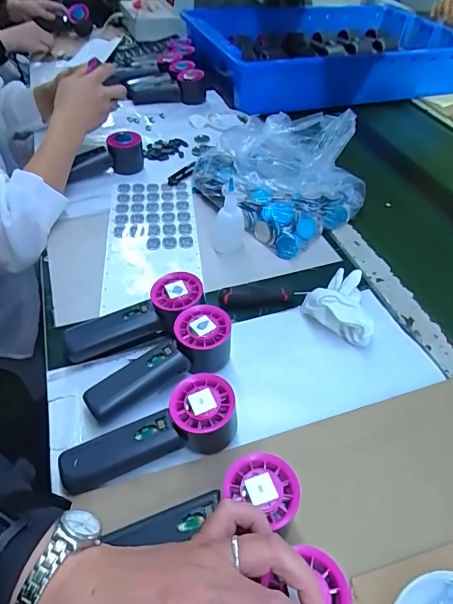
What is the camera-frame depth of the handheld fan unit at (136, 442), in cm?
38.1
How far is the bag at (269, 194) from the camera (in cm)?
65.5
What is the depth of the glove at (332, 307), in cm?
50.7
